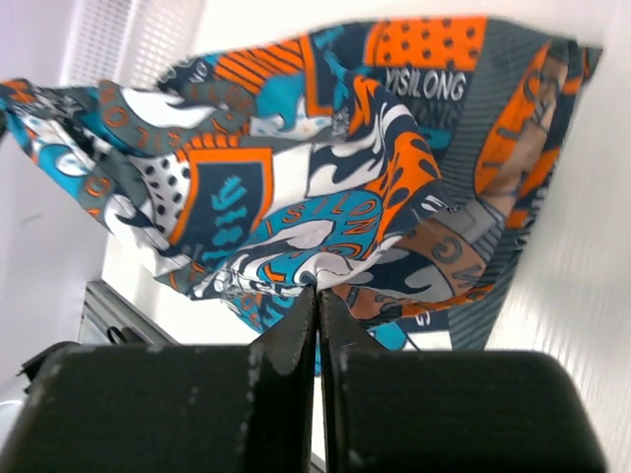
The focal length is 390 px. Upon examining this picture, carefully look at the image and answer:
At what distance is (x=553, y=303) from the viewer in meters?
0.262

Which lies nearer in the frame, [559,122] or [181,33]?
[559,122]

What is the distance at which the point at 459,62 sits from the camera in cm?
28.8

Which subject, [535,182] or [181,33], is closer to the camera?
[535,182]

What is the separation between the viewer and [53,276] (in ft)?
2.490

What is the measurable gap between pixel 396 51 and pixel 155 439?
0.335 m

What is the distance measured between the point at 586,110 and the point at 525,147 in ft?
0.132

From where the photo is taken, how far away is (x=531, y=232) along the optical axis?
0.274 meters

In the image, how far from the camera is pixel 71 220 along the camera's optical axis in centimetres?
75.7

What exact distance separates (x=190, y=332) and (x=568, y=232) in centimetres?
47.3

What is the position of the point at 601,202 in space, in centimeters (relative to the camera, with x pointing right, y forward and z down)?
(18.4, 24.5, -2.0)

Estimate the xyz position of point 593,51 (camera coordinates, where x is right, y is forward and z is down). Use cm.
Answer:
(17.9, 24.7, -11.5)

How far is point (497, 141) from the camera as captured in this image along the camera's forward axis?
0.914 ft

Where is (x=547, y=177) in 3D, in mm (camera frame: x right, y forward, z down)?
(159, 263, -38)

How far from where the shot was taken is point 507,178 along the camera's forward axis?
0.278 meters

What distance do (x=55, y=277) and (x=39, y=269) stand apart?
0.031 m

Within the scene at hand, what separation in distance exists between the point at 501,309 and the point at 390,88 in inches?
7.52

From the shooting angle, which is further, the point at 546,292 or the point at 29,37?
the point at 29,37

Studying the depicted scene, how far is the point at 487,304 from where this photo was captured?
0.285 m

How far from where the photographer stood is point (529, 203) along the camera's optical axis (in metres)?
0.273

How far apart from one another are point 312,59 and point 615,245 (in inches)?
10.99
